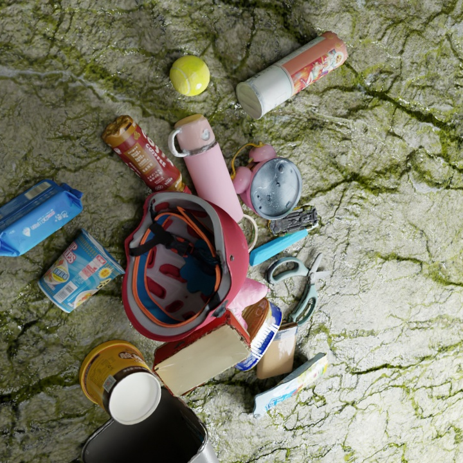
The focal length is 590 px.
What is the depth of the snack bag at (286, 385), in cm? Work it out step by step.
Edge pixels: (253, 411), (328, 360)
Physical size ≈ 19.1 cm
Apparent size = √((328 - 253)² + (411 - 360)²) = 91 px
Distance = focal length × physical size / apparent size = 590 × 19.1 / 91 = 123.8 cm
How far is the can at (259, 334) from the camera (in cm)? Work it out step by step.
Edge pixels: (271, 301), (235, 368)
Physical size ≈ 14.8 cm
Apparent size = √((271 - 235)² + (368 - 301)²) = 76 px
Distance = focal length × physical size / apparent size = 590 × 14.8 / 76 = 114.9 cm
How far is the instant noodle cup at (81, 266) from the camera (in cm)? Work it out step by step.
Edge pixels: (51, 301), (104, 248)
Physical size ≈ 11.9 cm
Apparent size = √((104 - 51)² + (301 - 248)²) = 75 px
Distance = focal length × physical size / apparent size = 590 × 11.9 / 75 = 93.6 cm
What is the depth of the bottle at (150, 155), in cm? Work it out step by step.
Edge pixels: (116, 117), (190, 193)
Physical size ≈ 17.4 cm
Apparent size = √((190 - 116)² + (193 - 117)²) = 106 px
Distance = focal length × physical size / apparent size = 590 × 17.4 / 106 = 96.8 cm
